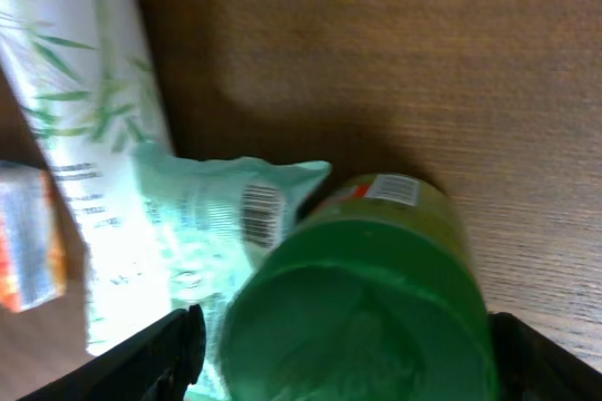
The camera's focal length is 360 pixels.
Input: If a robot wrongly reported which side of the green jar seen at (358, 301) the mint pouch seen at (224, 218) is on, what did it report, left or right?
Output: right
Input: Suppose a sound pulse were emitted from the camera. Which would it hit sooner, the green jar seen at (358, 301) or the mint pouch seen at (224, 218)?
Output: the green jar
